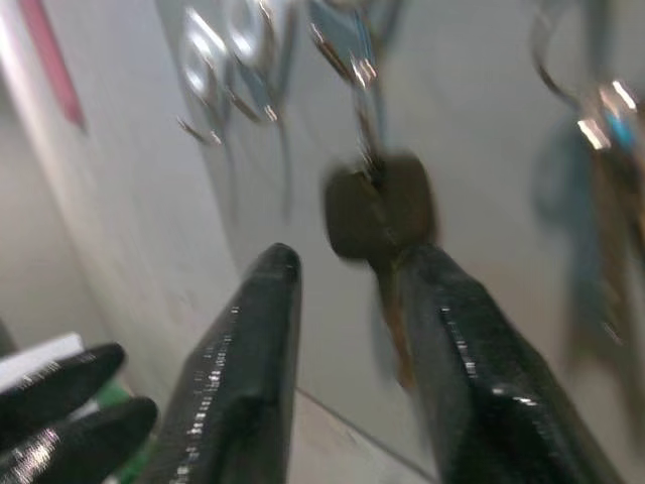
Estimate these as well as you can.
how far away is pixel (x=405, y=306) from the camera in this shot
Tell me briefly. Relative to the camera, pixel (x=405, y=306) sits at a depth of 87mm.
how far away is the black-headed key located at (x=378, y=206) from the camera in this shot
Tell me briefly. Relative to the camera, the black-headed key located at (x=378, y=206) sits at a depth of 116mm.
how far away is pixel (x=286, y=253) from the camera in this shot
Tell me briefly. Relative to the camera, pixel (x=286, y=253) sits at a depth of 91mm.
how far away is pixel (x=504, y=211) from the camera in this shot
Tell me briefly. Relative to the camera, pixel (x=504, y=211) sits at a depth of 99mm.
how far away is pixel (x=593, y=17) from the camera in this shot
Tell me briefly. Relative to the camera, pixel (x=593, y=17) sits at a depth of 76mm.
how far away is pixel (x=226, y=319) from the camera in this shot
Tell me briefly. Relative to the camera, pixel (x=226, y=319) sits at a depth of 70mm.
